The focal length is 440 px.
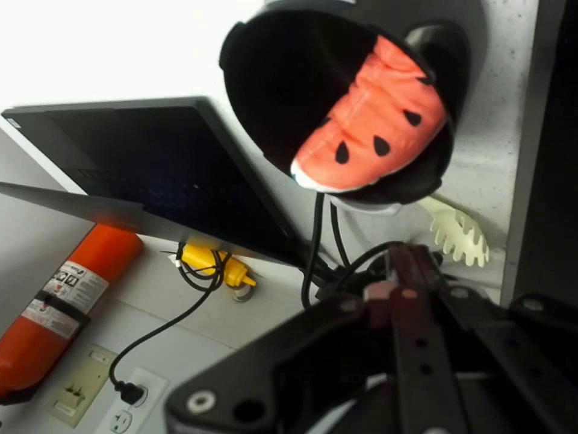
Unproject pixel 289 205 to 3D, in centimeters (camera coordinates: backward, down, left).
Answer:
(-45.5, -1.2, -0.1)

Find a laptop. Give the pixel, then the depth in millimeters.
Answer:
(167, 174), 499 millimeters

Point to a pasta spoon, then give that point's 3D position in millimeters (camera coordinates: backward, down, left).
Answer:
(462, 238), at (-324, 16, -131)

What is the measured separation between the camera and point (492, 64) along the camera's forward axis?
0.23 m

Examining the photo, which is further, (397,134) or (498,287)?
(498,287)

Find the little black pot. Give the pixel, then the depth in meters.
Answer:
(287,79), 0.248 meters

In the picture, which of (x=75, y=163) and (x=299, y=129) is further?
(x=75, y=163)

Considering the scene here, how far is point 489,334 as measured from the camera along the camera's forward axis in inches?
3.79

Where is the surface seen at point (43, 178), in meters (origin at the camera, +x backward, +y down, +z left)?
(-0.800, -0.066, 0.421)

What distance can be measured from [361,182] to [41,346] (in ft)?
2.22

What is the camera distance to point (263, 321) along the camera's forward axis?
68.3cm

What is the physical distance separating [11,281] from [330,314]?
33.53 inches

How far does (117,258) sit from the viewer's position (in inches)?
31.44

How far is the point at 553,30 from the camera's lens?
0.19 meters

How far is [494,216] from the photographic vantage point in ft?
1.04

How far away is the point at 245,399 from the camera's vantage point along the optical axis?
0.09 meters

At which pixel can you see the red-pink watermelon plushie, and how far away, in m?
[374, 133], 0.207 m

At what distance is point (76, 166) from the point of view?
60.9cm

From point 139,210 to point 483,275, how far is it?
0.966 feet

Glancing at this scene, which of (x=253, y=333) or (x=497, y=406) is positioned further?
(x=253, y=333)
